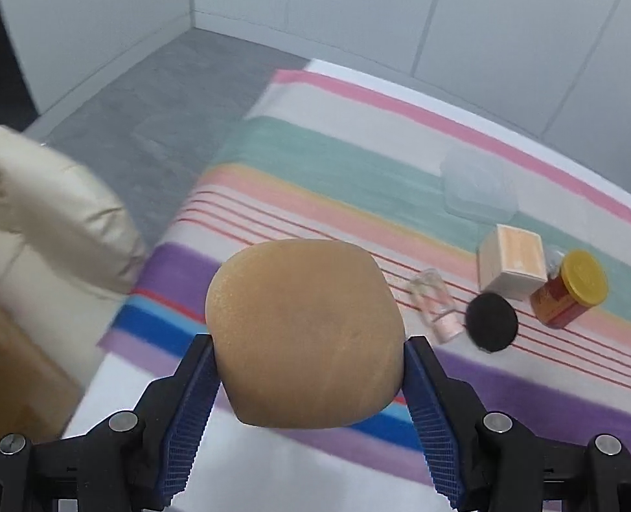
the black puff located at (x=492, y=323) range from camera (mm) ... 324
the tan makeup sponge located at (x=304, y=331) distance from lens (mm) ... 114
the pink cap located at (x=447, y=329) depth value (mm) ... 306
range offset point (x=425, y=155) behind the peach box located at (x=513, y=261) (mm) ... 118
